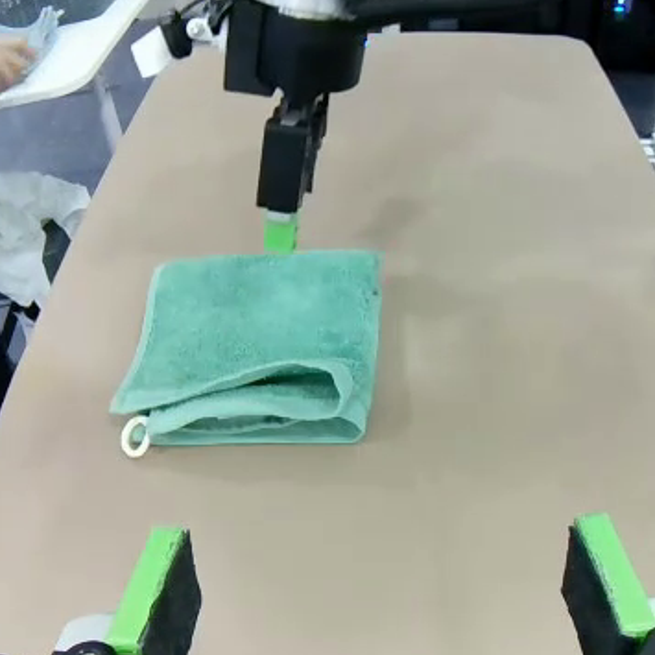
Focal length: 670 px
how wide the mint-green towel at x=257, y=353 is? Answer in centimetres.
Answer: 19.1 cm
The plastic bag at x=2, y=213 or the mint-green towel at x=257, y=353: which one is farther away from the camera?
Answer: The plastic bag
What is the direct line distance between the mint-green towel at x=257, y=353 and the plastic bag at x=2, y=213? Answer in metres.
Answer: 1.103 m
